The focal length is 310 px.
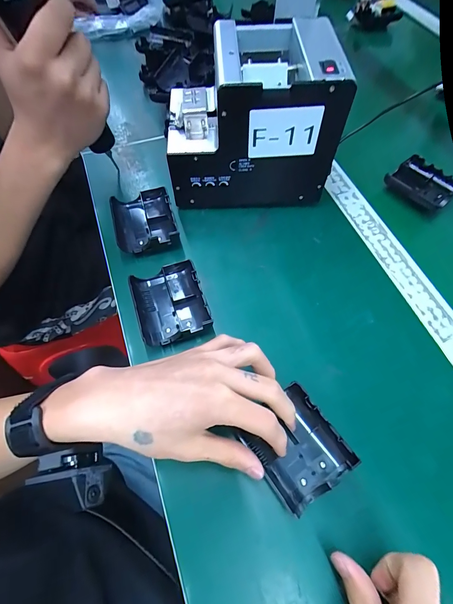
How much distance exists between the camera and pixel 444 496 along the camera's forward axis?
25.2 centimetres

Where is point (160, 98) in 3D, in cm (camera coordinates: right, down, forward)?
(-9.4, -29.2, 44.7)

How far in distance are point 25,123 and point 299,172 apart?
0.277 meters

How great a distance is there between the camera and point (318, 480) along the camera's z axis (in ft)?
0.823

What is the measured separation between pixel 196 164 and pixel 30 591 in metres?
0.398

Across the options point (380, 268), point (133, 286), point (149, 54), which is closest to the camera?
point (133, 286)

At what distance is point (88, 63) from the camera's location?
0.955 ft

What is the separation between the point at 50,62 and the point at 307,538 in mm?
442

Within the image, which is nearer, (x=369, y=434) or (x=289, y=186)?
(x=369, y=434)

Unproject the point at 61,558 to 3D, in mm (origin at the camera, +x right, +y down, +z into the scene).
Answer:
(-146, 226, 275)

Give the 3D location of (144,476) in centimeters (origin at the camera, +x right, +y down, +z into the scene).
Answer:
(-11.6, 24.9, 44.3)

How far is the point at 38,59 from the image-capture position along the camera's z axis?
0.261 metres

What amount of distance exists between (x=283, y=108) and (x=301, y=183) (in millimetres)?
96

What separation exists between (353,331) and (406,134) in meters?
0.549

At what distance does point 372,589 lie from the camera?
20.4cm

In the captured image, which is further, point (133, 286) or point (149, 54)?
point (149, 54)

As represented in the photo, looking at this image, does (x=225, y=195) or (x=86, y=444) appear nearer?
(x=86, y=444)

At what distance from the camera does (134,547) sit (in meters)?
0.326

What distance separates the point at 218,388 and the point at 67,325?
0.450 meters

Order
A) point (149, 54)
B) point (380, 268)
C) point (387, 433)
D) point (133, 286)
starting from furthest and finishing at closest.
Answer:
point (149, 54)
point (380, 268)
point (133, 286)
point (387, 433)

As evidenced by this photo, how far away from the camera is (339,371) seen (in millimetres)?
301

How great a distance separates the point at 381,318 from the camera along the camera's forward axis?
1.090 feet

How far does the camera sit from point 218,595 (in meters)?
0.238
